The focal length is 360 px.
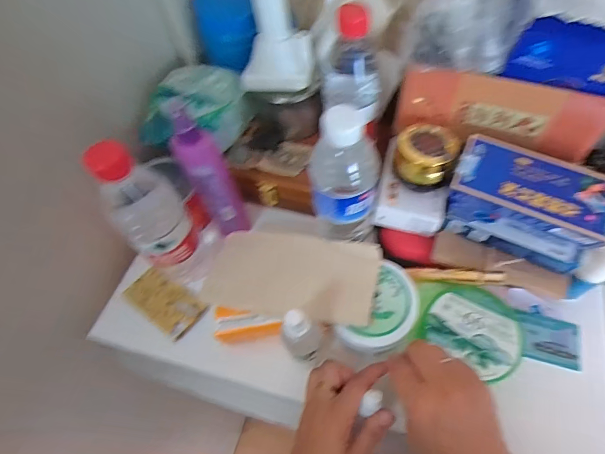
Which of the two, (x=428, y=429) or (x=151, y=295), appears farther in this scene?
(x=151, y=295)

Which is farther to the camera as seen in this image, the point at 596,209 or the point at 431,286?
the point at 431,286

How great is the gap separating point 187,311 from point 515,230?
1.248ft

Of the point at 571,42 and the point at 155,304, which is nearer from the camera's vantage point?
the point at 571,42

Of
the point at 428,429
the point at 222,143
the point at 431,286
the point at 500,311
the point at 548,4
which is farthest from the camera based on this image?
the point at 222,143

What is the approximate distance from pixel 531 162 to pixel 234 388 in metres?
0.542

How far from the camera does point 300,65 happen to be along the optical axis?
43.4 centimetres

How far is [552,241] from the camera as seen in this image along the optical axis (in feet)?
1.145

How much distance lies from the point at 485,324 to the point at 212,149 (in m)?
0.326

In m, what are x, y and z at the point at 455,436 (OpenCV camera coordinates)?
(0.114, 0.156, 0.259)

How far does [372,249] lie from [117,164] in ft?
0.827

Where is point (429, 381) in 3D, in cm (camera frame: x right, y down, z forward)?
(10.2, 12.3, 28.1)

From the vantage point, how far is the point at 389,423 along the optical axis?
31.8cm

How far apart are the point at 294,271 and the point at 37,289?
11.43 inches

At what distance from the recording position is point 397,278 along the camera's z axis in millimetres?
383

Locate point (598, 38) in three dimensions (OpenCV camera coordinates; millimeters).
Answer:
(238, -151, 269)

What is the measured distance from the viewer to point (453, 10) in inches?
11.52

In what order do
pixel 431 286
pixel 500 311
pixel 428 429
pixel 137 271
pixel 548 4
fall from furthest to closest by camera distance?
pixel 137 271, pixel 431 286, pixel 500 311, pixel 548 4, pixel 428 429

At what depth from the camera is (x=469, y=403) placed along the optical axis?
0.271m

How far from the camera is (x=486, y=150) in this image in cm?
34.6

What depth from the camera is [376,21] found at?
406mm

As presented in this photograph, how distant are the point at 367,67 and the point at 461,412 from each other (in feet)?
1.063

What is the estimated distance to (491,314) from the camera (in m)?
0.355
